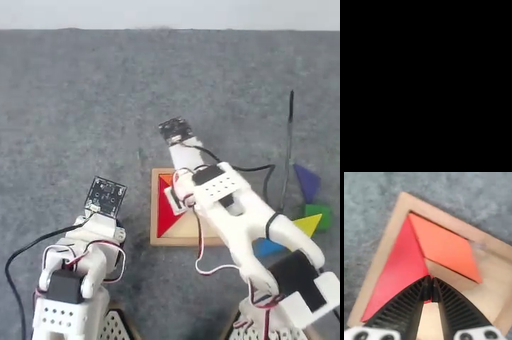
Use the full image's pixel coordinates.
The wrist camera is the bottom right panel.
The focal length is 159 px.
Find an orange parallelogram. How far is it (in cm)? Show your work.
Pixel: (445, 247)
Edge pixels: (438, 263), (452, 233)
Apparent size = √((452 - 438)² + (263 - 233)²) = 33 px
Physical size ≈ 2.7 cm
Distance = focal length · physical size / apparent size = 159 · 2.7 / 33 = 13.0 cm
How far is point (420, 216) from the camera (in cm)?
12.3
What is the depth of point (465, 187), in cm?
12.2
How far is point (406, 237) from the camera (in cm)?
12.5
